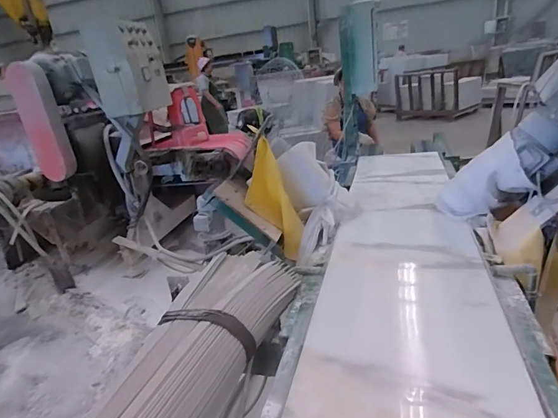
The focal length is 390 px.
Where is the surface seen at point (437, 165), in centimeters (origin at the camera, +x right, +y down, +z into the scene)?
(80.9, -22.3, 199.1)

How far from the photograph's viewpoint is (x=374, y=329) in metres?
0.96

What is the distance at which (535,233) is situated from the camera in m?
1.15

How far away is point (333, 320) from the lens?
101.0 cm

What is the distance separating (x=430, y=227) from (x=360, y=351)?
0.60 m

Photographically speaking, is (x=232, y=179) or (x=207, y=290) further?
(x=232, y=179)

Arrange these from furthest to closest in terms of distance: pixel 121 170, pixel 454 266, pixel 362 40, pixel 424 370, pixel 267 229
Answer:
pixel 121 170, pixel 362 40, pixel 267 229, pixel 454 266, pixel 424 370

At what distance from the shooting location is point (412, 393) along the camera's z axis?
2.318ft

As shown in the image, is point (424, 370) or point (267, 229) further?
point (267, 229)

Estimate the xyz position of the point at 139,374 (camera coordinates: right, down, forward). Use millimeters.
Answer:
(-340, 402, 939)

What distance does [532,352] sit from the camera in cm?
78.6

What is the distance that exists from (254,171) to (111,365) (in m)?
1.27

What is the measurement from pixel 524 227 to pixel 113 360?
74.57 inches

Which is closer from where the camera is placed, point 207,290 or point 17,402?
point 207,290

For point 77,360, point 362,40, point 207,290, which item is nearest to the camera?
point 207,290

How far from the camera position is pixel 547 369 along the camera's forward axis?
74.7cm

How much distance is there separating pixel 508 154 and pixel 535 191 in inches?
6.22

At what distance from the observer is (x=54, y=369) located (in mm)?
1974

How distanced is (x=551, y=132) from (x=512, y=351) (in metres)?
0.84

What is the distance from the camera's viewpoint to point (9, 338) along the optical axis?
2.31 metres

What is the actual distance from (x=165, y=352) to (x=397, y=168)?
1516 millimetres

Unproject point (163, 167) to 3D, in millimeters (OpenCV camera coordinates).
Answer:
(-819, -297, 2798)

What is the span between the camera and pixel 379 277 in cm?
109.1
